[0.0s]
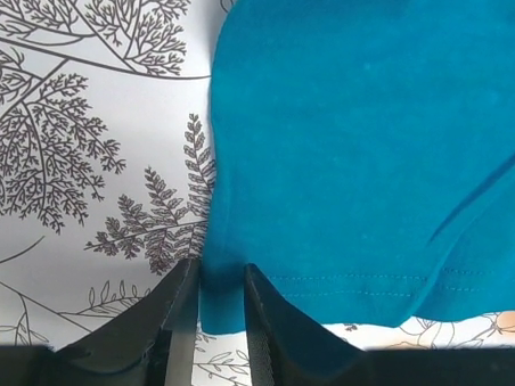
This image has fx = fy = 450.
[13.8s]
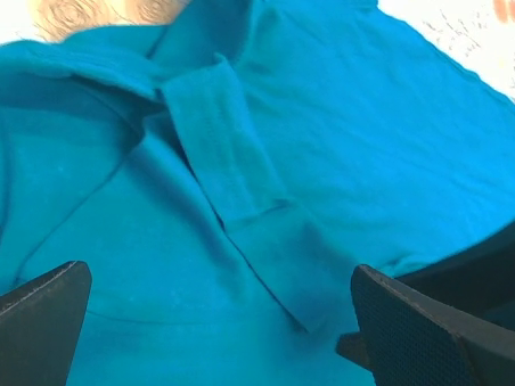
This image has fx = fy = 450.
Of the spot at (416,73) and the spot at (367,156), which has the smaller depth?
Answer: the spot at (367,156)
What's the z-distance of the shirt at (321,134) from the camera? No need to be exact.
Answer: about 0.29 metres
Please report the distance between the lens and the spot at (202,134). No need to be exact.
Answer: about 0.22 metres
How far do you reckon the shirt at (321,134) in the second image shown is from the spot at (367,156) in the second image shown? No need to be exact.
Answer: about 0.05 metres
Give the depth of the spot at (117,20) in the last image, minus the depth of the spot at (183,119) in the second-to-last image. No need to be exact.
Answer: 0.08 metres
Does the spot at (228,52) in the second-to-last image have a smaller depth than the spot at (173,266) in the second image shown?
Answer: yes
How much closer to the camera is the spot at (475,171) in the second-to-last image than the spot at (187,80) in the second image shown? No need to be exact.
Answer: 0.04 metres
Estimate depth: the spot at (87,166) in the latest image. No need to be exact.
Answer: about 0.19 metres
